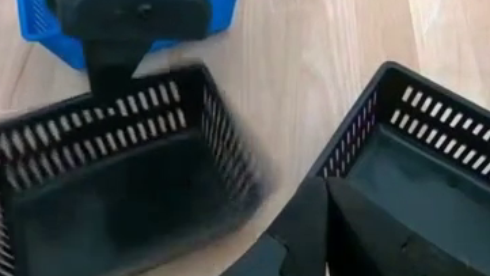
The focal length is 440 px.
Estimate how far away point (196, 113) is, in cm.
29.9
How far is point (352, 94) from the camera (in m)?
0.328
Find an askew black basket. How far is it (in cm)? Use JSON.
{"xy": [98, 184], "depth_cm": 28.8}
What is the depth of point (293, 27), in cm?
35.7
